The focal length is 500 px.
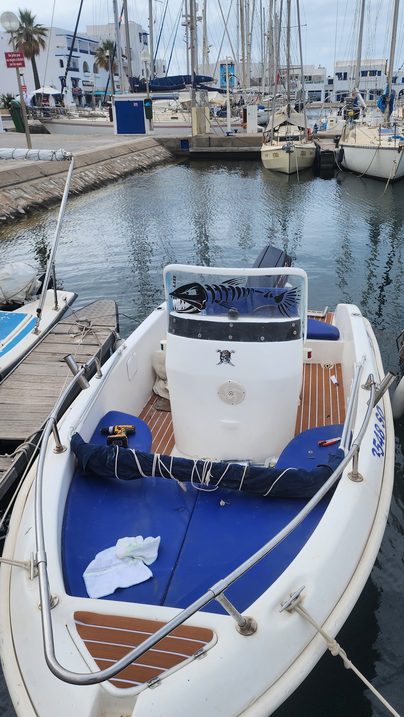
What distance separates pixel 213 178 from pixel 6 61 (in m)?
10.2

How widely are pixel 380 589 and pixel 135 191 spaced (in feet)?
66.3

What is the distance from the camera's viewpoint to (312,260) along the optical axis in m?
12.8

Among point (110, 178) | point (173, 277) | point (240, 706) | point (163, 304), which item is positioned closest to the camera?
point (240, 706)

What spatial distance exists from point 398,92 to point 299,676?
4691 cm

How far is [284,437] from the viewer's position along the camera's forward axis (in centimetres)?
407

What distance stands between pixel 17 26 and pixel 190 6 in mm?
15395

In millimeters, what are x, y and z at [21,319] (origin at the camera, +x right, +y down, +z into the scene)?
(-2666, -586, 7434)

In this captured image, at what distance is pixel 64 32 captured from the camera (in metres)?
60.7

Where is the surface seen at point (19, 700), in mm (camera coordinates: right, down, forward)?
(-823, 1544, 2259)

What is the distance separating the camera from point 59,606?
8.27 ft

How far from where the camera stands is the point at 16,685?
231cm

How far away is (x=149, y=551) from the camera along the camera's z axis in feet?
9.78

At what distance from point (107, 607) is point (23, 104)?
17.9m

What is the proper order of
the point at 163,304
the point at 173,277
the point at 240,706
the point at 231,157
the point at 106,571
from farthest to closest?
1. the point at 231,157
2. the point at 163,304
3. the point at 173,277
4. the point at 106,571
5. the point at 240,706

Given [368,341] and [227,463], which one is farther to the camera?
[368,341]

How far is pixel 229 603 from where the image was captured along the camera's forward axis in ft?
6.87

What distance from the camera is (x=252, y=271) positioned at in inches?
153

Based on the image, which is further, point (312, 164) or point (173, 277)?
point (312, 164)

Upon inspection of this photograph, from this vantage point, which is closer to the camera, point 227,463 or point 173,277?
point 227,463

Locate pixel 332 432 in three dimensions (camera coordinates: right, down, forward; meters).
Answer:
(1.02, 0.58, 3.87)

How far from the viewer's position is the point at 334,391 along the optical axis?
5.33 metres

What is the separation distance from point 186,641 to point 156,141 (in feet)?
105
